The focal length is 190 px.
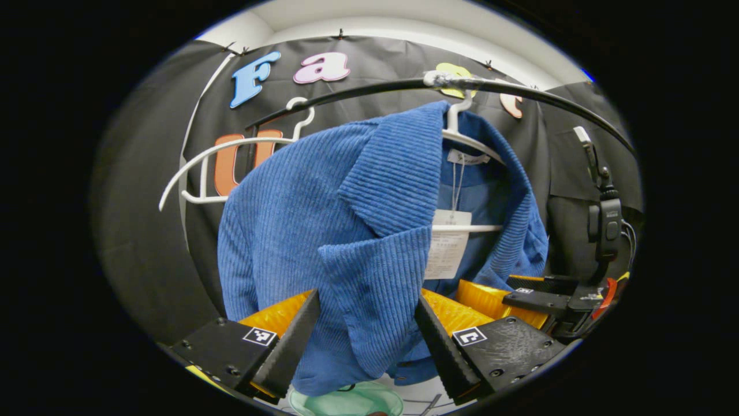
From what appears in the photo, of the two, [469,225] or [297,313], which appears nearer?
[297,313]

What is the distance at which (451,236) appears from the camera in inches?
6.17

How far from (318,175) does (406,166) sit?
5.6cm

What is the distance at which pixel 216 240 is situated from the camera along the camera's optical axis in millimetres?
532

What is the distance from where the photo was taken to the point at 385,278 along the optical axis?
10.4cm

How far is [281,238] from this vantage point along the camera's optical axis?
0.113 metres

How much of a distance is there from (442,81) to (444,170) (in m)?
0.098

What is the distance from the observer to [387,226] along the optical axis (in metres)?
0.108

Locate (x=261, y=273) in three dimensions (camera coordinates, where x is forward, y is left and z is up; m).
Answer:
(0.112, 0.078, -0.051)

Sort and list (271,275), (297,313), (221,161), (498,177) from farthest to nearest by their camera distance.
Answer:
(221,161), (498,177), (271,275), (297,313)

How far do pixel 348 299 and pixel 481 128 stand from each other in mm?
196

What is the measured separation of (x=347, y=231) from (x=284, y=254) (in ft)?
0.156

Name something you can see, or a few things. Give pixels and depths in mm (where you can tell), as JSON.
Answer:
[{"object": "blue ribbed jacket", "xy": [323, 219], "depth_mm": 117}, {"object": "empty white hanger", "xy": [243, 142]}, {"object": "black rail", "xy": [519, 90]}, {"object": "pale green hamper", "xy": [346, 402]}, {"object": "paper tag", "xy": [445, 248], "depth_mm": 159}]

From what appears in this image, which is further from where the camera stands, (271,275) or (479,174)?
(479,174)

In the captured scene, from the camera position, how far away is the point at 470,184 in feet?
0.520

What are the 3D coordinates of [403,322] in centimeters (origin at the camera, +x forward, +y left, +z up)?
(10.3, -2.4, -8.6)

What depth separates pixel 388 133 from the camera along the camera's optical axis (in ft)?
0.355

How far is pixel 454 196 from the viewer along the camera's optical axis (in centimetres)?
15.8
